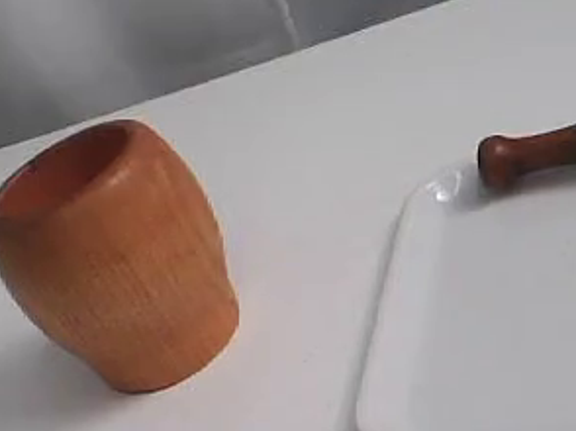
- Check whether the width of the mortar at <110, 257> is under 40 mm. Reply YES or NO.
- NO
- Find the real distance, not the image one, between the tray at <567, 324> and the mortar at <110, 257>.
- about 0.185 m
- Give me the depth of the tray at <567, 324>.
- about 0.381 m
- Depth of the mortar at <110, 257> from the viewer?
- about 0.408 m
